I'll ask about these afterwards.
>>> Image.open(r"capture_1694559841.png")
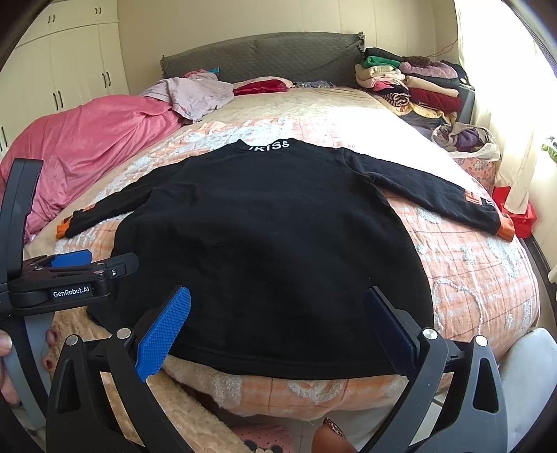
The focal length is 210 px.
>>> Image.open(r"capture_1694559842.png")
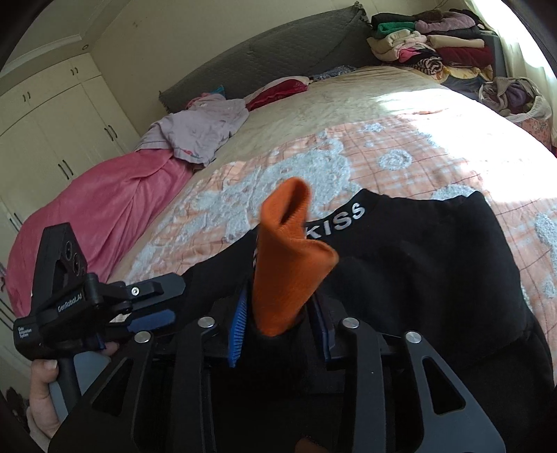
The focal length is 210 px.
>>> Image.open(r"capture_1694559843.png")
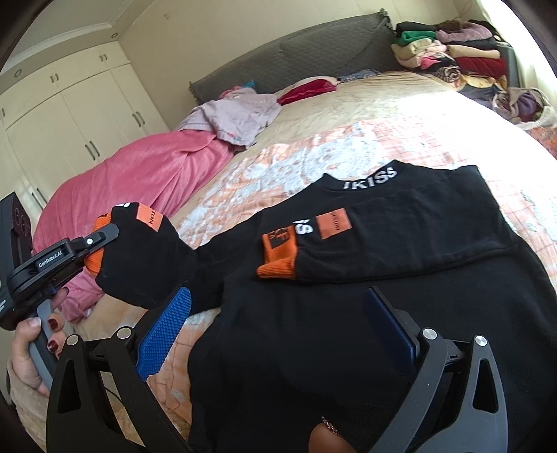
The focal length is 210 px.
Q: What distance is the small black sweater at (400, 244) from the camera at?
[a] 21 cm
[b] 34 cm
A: [a]
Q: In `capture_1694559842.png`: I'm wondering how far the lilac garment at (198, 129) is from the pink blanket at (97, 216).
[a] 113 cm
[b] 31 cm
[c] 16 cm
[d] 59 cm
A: [d]
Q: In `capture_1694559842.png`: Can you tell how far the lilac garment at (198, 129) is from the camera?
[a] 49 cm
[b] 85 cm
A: [b]
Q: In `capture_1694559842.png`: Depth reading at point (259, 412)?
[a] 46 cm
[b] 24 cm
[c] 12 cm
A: [c]
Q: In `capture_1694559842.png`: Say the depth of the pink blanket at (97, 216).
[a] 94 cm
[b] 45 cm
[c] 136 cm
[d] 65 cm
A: [b]
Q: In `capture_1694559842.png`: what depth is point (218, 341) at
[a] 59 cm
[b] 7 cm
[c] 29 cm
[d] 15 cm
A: [b]
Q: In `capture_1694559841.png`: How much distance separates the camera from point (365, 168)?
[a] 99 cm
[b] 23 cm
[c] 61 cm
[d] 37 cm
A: [d]
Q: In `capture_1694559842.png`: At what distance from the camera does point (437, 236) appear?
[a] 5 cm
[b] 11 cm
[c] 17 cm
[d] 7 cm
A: [c]
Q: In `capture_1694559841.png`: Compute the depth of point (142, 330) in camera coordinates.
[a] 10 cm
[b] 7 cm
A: [b]
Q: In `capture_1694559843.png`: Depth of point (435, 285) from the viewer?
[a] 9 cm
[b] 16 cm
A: [b]
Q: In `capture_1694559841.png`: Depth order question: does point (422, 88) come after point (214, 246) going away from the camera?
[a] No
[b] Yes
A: [b]
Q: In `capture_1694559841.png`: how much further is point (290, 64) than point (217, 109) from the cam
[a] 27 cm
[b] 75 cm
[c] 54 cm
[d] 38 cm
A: [c]
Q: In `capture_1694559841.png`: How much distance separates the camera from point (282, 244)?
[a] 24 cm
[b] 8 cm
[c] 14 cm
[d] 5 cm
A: [a]
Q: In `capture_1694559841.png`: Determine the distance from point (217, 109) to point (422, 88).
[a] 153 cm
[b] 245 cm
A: [a]
